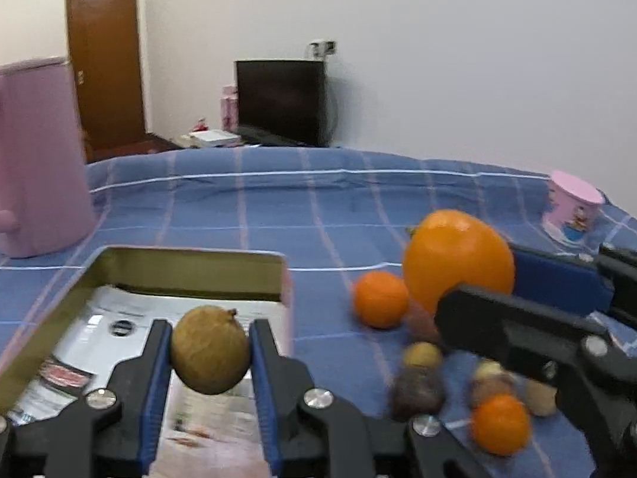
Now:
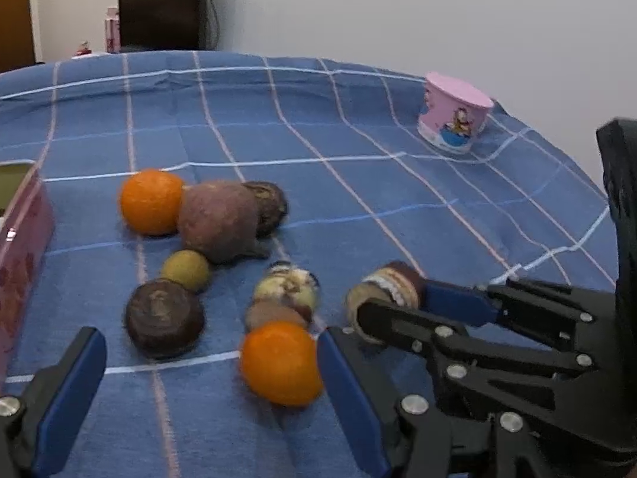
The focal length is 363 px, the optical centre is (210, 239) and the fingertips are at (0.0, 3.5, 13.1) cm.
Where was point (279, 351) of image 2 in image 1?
[505, 415]
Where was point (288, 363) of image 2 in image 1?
[511, 424]
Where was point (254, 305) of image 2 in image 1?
[476, 385]
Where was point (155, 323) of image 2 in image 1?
[421, 399]
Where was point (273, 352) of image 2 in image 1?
[501, 416]
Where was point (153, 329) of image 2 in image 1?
[420, 404]
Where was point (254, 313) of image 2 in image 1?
[478, 390]
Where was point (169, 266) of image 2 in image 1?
[411, 355]
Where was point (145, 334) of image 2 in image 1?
[415, 408]
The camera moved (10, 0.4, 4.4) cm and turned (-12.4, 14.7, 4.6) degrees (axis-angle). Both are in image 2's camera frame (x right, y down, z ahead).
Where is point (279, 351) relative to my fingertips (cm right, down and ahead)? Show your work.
Match in image 1: (505, 415)
Lens distortion: too large to triangulate
Depth: about 14.0 cm
Right of the camera: about 2.8 cm
Down from the camera: about 4.6 cm
From the fingertips = (right, down, depth) - fingertips = (2.8, 4.6, 14.0) - (0.0, 3.5, 13.1) = (2.8, 1.1, 0.9) cm
Would the fingertips close on that exact spot? maybe
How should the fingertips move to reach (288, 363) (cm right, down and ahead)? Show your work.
Match in image 1: (511, 424)
Lens distortion: too large to triangulate
Depth: about 13.7 cm
Right of the camera: about 3.1 cm
Down from the camera: about 5.0 cm
From the fingertips = (right, down, depth) - fingertips = (3.1, 5.0, 13.7) - (0.0, 3.5, 13.1) = (3.1, 1.5, 0.6) cm
Would the fingertips close on that exact spot? maybe
